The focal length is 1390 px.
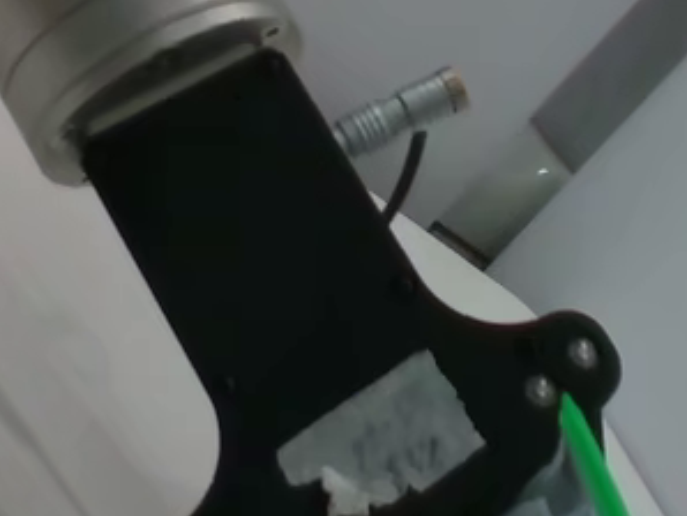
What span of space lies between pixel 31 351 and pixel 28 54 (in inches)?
4.13

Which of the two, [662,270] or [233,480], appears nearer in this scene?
[233,480]

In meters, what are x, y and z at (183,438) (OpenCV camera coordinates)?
(-0.038, 0.043, 0.339)

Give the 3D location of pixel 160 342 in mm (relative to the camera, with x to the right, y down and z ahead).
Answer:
(-48, 22, 370)

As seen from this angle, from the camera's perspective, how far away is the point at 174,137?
0.758 ft

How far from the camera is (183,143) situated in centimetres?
23.0

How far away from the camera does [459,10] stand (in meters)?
0.85

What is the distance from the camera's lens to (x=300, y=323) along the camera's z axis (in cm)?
22.0

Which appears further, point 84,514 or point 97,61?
point 84,514

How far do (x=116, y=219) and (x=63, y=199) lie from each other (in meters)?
0.17

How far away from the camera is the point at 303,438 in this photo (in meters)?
0.22

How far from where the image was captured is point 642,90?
92.3cm

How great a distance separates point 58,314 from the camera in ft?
1.13

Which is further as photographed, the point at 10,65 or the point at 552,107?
the point at 552,107

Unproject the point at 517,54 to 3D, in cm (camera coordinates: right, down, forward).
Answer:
(11.1, -13.1, 88.5)

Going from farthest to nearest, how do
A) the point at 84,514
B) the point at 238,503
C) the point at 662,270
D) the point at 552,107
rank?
the point at 552,107 → the point at 662,270 → the point at 84,514 → the point at 238,503

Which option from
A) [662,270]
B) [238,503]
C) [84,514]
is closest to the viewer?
[238,503]

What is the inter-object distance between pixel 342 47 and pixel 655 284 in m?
0.24

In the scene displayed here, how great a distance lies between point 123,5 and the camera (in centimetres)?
22.8

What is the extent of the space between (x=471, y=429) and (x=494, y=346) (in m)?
0.01

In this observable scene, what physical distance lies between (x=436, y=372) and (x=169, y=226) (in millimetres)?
50

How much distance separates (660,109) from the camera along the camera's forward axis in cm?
85.8

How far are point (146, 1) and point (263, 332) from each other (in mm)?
58
